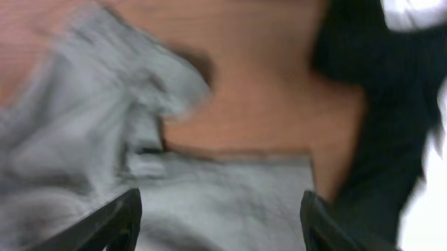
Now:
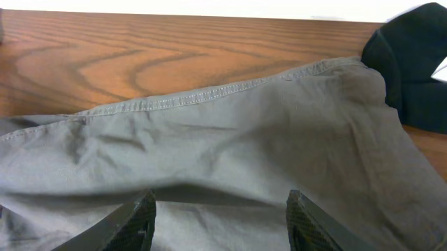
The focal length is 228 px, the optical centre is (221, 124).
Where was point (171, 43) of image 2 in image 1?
out of view
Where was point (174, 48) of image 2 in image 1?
out of view
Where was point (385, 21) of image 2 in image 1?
out of view
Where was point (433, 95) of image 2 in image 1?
out of view
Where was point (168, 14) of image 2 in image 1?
out of view
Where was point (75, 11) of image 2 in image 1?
out of view
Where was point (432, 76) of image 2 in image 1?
out of view
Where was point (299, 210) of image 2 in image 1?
on the gripper
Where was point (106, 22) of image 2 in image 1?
out of view
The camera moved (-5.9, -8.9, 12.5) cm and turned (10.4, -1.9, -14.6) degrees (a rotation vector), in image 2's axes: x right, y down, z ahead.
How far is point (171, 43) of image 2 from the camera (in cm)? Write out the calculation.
Match in image 1: out of view, so can't triangulate
Estimated depth ≈ 30.0 cm
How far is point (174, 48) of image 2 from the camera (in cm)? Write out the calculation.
Match in image 1: out of view, so can't triangulate
Estimated depth ≈ 29.6 cm
